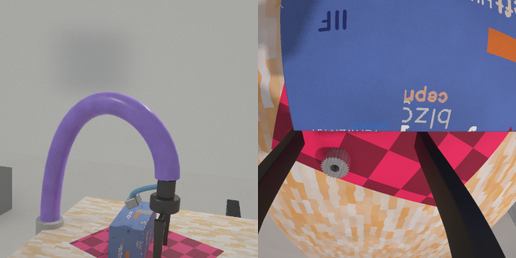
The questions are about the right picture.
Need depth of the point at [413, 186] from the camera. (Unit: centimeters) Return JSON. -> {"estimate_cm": 22.0}
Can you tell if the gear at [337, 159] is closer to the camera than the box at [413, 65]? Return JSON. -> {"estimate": false}
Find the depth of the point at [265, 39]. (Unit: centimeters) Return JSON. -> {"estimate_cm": 10.8}
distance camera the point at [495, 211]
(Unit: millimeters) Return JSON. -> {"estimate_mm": 328}
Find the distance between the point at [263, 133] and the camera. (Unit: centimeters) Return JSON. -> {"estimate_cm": 15.7}
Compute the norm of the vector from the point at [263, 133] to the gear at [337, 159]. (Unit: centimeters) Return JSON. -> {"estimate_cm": 10.6}
